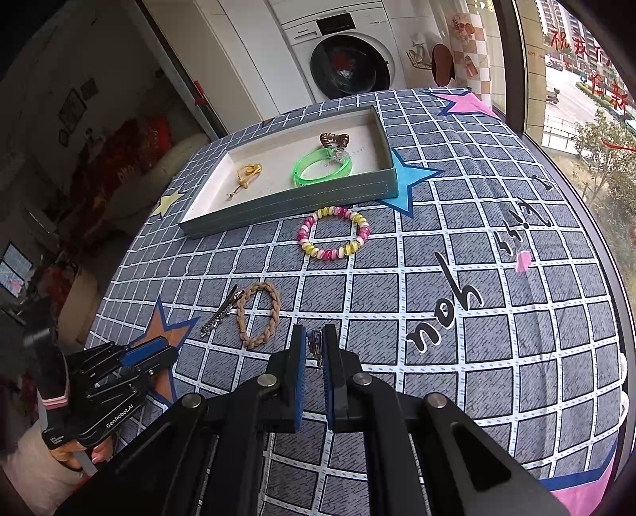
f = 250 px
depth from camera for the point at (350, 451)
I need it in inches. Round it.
5 inches
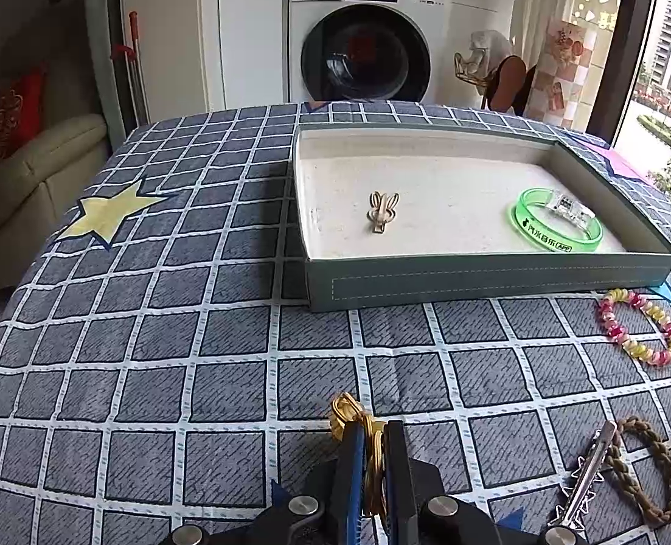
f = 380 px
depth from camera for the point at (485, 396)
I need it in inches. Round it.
6 inches
